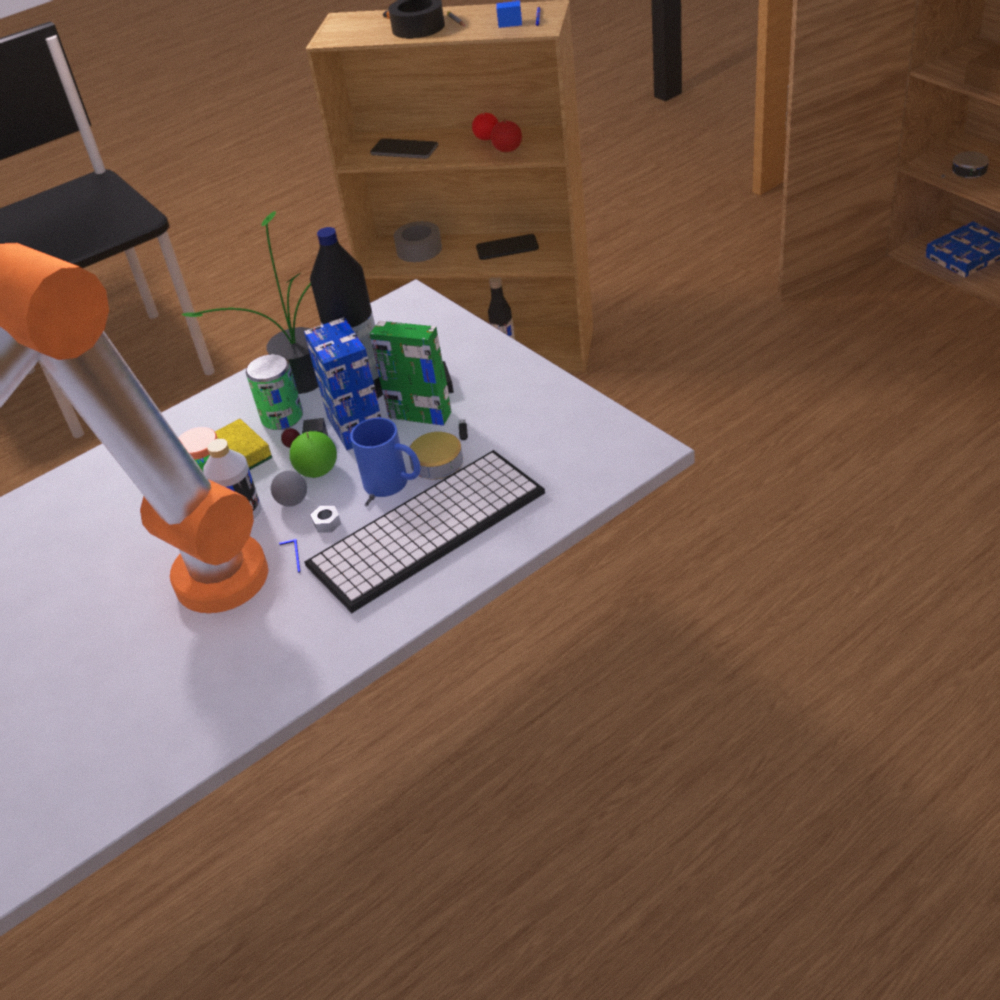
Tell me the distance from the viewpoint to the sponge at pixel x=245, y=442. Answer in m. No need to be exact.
2.0 m

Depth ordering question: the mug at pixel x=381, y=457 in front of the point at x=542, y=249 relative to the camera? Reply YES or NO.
YES

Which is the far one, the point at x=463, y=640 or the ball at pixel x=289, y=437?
The point at x=463, y=640

